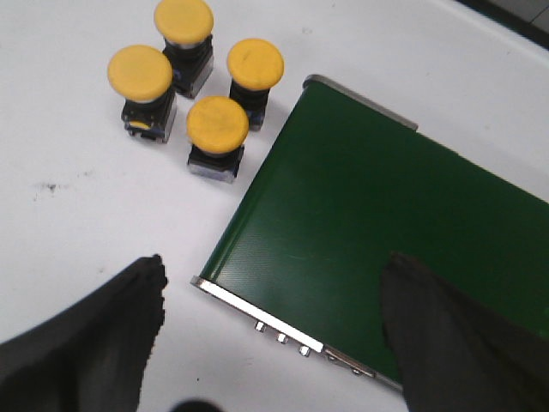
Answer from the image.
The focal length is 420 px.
measured depth of the point at (x=286, y=62) - 36.3 cm
distance camera to the point at (x=63, y=170) - 30.9 cm
estimated depth of the point at (x=15, y=370) - 6.1 cm
sensor-to-point at (x=472, y=385) distance - 7.5 cm
measured depth of the point at (x=425, y=21) - 40.1 cm
distance from the point at (x=286, y=62) to the point at (x=472, y=385) - 32.2 cm
